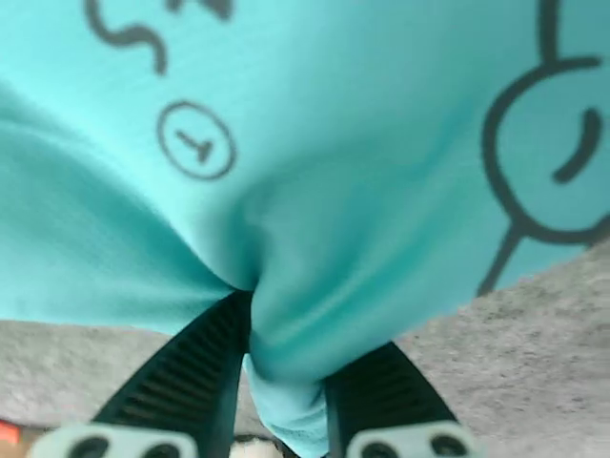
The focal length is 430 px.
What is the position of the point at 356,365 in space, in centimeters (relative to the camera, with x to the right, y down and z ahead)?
(1.0, 3.1, 9.8)

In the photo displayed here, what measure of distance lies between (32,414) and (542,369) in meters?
0.237

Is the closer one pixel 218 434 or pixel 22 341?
pixel 218 434

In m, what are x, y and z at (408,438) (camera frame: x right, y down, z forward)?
(0.017, 0.037, 0.076)

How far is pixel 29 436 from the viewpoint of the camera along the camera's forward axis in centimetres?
24.5

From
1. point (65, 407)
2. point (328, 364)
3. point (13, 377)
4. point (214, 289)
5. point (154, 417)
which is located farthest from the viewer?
point (65, 407)

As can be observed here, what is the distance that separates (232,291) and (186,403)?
0.041 m

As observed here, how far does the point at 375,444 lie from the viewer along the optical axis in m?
0.076

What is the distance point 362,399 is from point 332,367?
1.6 centimetres

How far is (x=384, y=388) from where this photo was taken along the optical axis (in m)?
0.091

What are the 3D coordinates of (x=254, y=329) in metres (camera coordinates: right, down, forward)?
(-0.016, 0.026, 0.113)

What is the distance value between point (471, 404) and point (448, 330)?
6.4 cm

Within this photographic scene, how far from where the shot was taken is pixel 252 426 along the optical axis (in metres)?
0.211

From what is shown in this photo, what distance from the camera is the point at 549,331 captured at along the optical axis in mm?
131

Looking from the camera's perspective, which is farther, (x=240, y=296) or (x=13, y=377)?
(x=13, y=377)

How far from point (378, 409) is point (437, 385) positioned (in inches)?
3.55

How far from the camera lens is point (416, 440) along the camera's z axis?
3.00 inches

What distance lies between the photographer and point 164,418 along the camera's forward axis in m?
0.081

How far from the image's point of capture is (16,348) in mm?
158

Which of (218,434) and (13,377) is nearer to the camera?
(218,434)

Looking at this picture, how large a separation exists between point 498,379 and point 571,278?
0.208 feet

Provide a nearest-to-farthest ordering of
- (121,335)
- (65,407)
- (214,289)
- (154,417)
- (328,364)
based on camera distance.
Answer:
(154,417)
(328,364)
(214,289)
(121,335)
(65,407)

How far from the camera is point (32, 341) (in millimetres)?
153
